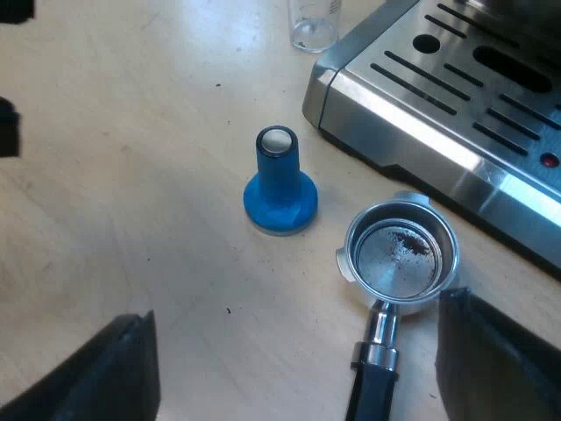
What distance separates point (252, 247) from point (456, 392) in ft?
0.86

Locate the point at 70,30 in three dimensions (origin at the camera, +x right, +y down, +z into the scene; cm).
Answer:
(-19.0, -16.5, 47.0)

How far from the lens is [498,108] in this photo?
340mm

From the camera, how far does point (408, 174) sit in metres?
0.36

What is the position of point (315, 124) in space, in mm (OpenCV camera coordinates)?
(19, -69, 384)

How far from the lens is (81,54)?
17.90 inches

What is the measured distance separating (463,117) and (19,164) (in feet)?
1.03

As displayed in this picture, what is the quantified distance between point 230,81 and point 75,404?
38.6 centimetres

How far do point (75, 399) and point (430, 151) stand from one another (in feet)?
0.96

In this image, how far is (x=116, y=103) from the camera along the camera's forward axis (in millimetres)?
426

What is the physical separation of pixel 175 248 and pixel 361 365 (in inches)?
5.84

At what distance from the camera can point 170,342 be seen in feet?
1.08

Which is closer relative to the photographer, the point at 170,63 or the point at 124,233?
the point at 124,233

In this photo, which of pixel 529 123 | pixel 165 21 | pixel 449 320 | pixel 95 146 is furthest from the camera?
pixel 165 21

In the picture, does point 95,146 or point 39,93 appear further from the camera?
point 39,93

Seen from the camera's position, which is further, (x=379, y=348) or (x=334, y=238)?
(x=334, y=238)

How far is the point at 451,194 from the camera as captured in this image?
34.0 cm

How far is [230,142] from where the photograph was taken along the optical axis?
1.325 feet

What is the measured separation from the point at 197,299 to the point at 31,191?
0.498 feet

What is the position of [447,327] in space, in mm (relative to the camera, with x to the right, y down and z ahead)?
(32, 21, 107)

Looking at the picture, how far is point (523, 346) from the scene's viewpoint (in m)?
0.08

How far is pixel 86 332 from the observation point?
0.33 meters

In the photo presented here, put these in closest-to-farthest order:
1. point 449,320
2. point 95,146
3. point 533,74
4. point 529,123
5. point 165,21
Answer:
point 449,320, point 529,123, point 533,74, point 95,146, point 165,21
